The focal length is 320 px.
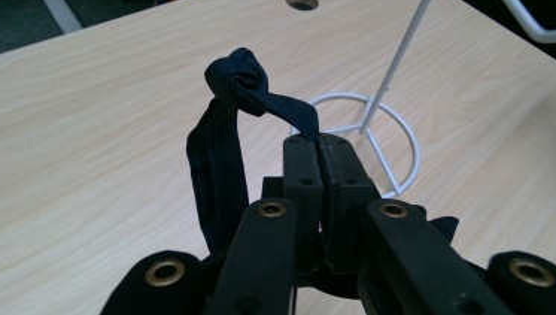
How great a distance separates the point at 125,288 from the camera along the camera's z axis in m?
0.058

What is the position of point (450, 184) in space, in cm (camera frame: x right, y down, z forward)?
(17.9, 2.8, 32.5)

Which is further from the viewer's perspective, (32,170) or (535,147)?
(535,147)

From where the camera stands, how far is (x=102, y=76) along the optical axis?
35.6cm

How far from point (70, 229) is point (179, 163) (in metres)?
0.100

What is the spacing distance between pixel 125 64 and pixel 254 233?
1.187ft

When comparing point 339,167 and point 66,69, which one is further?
point 66,69

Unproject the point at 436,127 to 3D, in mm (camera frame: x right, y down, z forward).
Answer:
(183, -34, 366)

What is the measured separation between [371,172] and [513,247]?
0.491 feet

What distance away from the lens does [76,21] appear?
1.340 meters

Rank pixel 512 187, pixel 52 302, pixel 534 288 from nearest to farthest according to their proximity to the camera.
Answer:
pixel 534 288 < pixel 52 302 < pixel 512 187

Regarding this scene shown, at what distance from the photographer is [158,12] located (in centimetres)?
42.5

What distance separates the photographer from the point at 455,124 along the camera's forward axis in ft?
1.222

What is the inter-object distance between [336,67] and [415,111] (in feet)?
0.360

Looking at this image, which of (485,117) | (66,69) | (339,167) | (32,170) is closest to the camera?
(339,167)

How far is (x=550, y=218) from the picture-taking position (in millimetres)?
316

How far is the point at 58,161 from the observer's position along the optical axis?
0.295 metres

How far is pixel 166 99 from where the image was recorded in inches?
13.66

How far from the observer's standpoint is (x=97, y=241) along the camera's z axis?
261 millimetres

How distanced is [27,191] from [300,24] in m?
0.360

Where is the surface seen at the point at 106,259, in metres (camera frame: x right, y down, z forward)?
(-0.132, 0.078, 0.254)

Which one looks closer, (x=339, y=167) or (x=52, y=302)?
(x=339, y=167)

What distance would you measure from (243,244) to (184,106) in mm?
302
